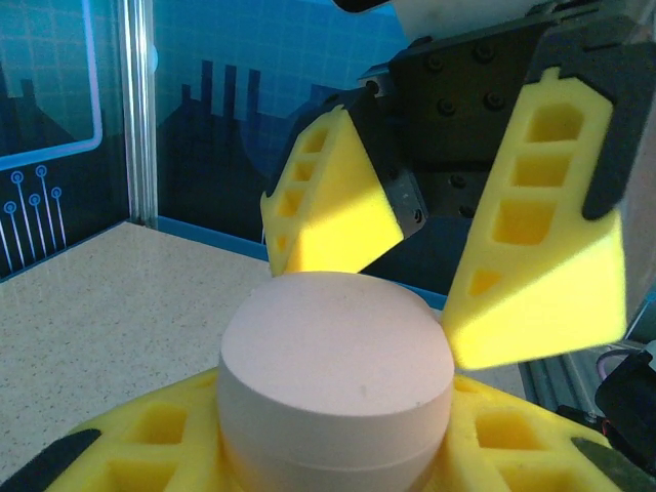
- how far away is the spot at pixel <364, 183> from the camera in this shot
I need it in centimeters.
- about 13.7 cm
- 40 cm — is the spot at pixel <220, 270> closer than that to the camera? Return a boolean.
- false
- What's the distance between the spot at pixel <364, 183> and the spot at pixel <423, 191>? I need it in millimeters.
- about 37 mm
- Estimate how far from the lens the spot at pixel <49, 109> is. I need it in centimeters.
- about 56.6 cm
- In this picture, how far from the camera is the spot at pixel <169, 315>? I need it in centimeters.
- about 53.1 cm
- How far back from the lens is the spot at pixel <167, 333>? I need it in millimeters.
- about 501 mm
